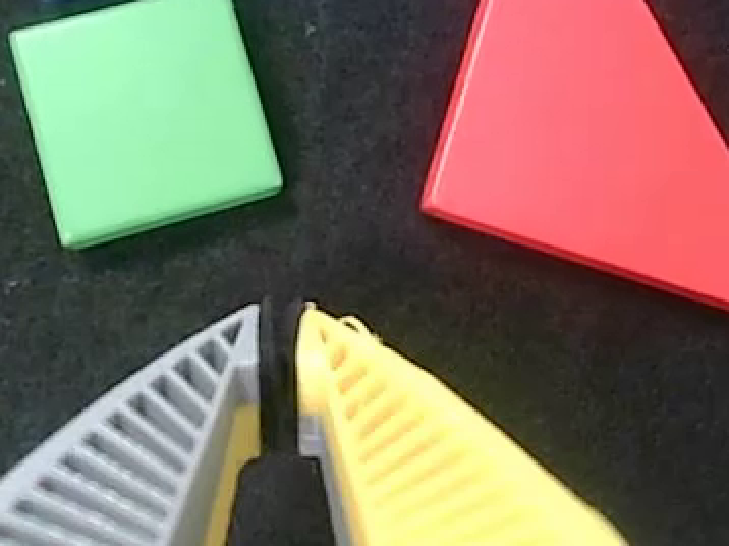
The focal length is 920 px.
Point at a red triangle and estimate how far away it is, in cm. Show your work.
Location: (583, 153)
Opposite edges: (442, 217), (687, 78)
Size in pixels = sqrt((687 - 442)^2 + (217 - 78)^2) = 282 px
True size ≈ 5.1 cm
Depth = focal length * true size / size in pixels = 920 * 5.1 / 282 = 16.6 cm
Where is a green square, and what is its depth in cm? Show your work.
Location: (145, 113)
Opposite edges: (34, 143), (253, 86)
Size in pixels = sqrt((253 - 34)^2 + (143 - 86)^2) = 226 px
True size ≈ 3.8 cm
Depth = focal length * true size / size in pixels = 920 * 3.8 / 226 = 15.5 cm
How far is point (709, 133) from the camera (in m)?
0.163
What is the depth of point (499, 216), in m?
0.159
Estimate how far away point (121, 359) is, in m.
0.161
